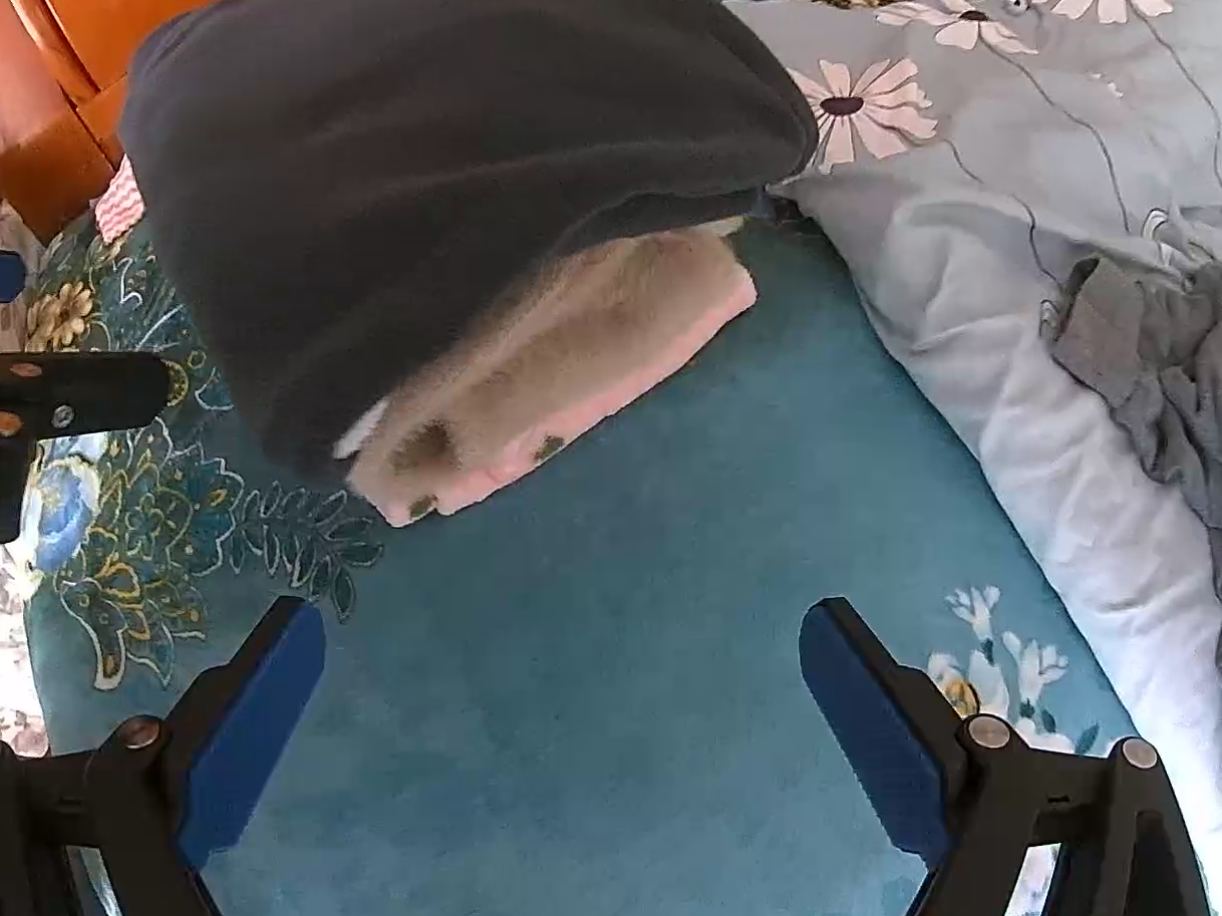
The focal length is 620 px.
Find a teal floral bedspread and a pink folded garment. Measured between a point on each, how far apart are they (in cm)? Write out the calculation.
Teal floral bedspread: pixel (612, 746), depth ~ 24.3 cm
Pink folded garment: pixel (562, 365), depth ~ 29.3 cm
Offset across the image ~ 17.0 cm
Depth offset = 29.3 - 24.3 = 5.0 cm
Straight-line distance = sqrt(offset across the image**2 + depth offset**2) = sqrt(17.0**2 + 5.0**2) = 17.7 cm
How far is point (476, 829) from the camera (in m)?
0.229
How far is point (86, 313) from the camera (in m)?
0.413
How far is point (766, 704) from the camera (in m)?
0.243
